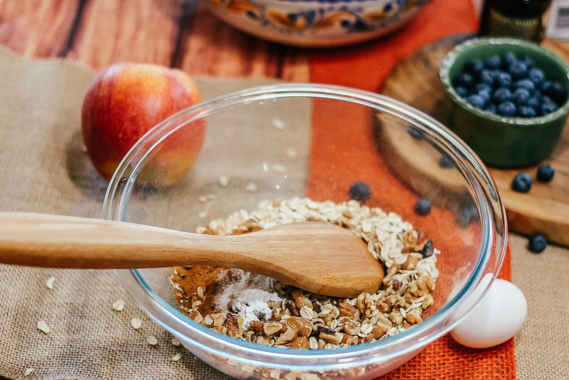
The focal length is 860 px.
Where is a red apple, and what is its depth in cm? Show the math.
Pixel: (136, 116)
Opposite edges: (93, 82), (194, 160)
Span in pixels = √((194 − 93)² + (160 − 82)²) = 128 px
Real span ≈ 8.6 cm
Distance = focal length × real span / span in pixels = 860 × 8.6 / 128 = 57.8 cm
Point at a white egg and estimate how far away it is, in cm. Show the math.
Pixel: (493, 316)
Opposite edges: (461, 344), (522, 292)
Span in pixels = √((522 − 461)² + (344 − 292)²) = 80 px
Real span ≈ 4.7 cm
Distance = focal length × real span / span in pixels = 860 × 4.7 / 80 = 50.5 cm
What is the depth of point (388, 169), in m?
0.576
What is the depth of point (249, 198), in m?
0.595
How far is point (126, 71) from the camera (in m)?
0.591
